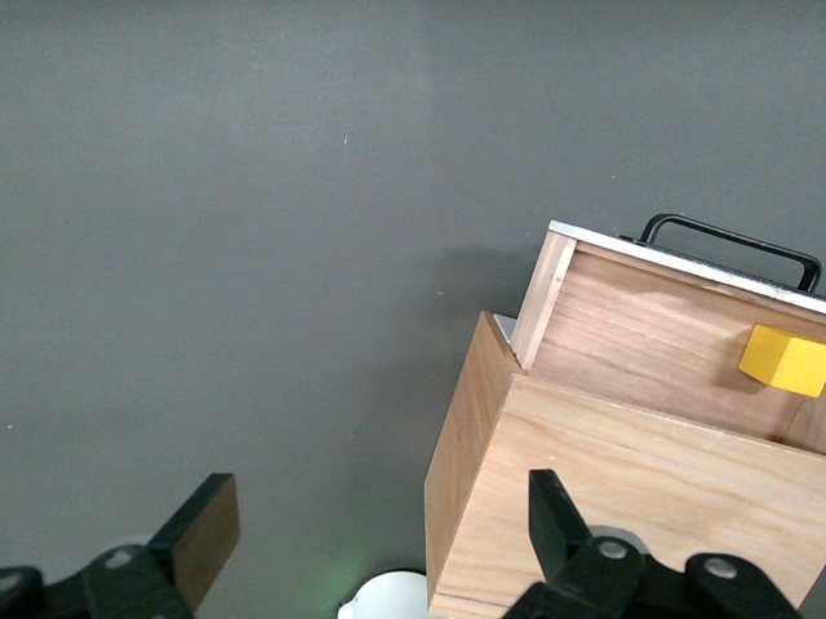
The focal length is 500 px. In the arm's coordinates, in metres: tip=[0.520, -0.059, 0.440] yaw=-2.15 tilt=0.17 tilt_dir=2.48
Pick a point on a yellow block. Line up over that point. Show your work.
Yellow block: pixel (787, 361)
Where the gripper would land: (413, 273)
Gap right in the image ≈ 0.340 m
Gap up in the image ≈ -0.058 m
Image right, in the arm's axes = (cos(yaw), sin(yaw)) = (cos(-2.15), sin(-2.15)) = (-0.547, -0.837)
Image up, in the arm's axes = (-sin(yaw), cos(yaw)) = (0.837, -0.547)
Move = gap right * image right + gap up * image up = 0.340 * (-0.547, -0.837) + (-0.058) * (0.837, -0.547) = (-0.235, -0.253) m
Target = tip + move = (0.520, -0.059) + (-0.235, -0.253) = (0.285, -0.312) m
Distance to move = sqrt((-0.235)^2 + (-0.253)^2) = 0.345 m
Lined up to begin with (within 0.02 m)? 0.345 >= 0.02, so no
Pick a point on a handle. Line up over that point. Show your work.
Handle: pixel (710, 228)
Where the gripper would land: (413, 273)
Gap right in the image ≈ 0.268 m
Gap up in the image ≈ 0.059 m
Image right, in the arm's axes = (cos(yaw), sin(yaw)) = (cos(-2.15), sin(-2.15)) = (-0.547, -0.837)
Image up, in the arm's axes = (-sin(yaw), cos(yaw)) = (0.837, -0.547)
Move = gap right * image right + gap up * image up = 0.268 * (-0.547, -0.837) + 0.059 * (0.837, -0.547) = (-0.097, -0.257) m
Target = tip + move = (0.520, -0.059) + (-0.097, -0.257) = (0.423, -0.316) m
Distance to move = sqrt((-0.097)^2 + (-0.257)^2) = 0.275 m
Lined up to begin with (within 0.02 m)? 0.275 >= 0.02, so no
